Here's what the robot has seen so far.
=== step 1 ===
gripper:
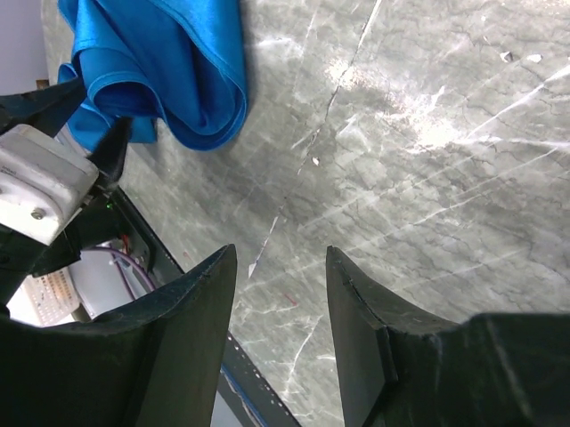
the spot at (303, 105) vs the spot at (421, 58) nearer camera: the spot at (421, 58)
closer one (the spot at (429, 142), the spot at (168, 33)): the spot at (429, 142)
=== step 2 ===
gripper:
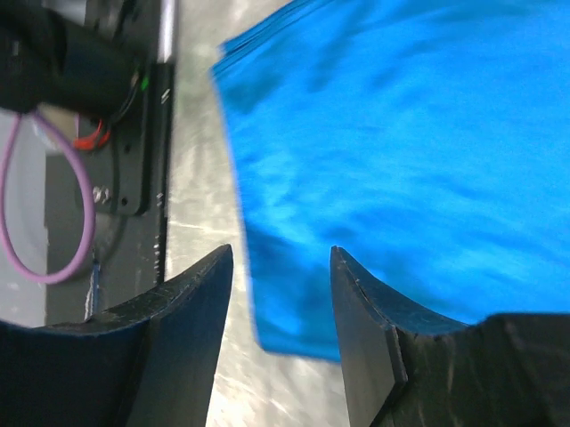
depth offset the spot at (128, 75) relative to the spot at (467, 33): 6.4 centimetres
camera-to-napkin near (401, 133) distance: 19.7 centimetres
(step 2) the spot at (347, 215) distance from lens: 20.7 centimetres
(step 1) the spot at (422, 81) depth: 17.6 centimetres
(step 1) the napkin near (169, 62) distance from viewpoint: 26.2 centimetres
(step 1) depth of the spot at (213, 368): 10.9 centimetres
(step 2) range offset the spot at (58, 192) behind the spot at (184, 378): 21.1 centimetres
